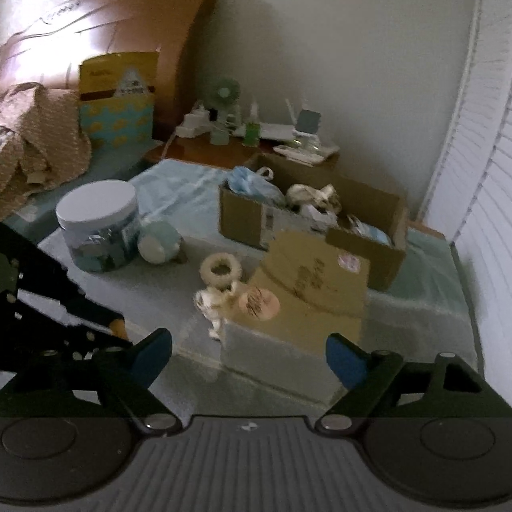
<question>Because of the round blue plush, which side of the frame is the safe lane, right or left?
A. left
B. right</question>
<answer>B</answer>
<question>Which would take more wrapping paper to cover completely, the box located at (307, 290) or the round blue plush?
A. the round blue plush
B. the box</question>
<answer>B</answer>
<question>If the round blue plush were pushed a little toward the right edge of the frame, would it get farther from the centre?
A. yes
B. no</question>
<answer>B</answer>
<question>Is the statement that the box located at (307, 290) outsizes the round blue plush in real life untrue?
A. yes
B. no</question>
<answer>B</answer>
